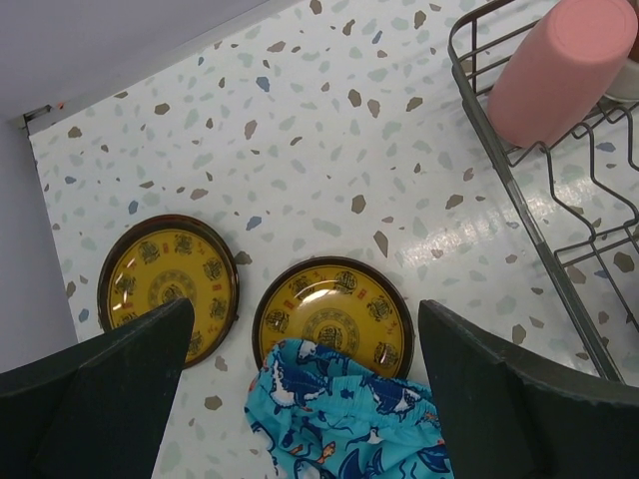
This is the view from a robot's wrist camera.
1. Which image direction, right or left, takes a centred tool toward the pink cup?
right
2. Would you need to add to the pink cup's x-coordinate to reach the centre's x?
no
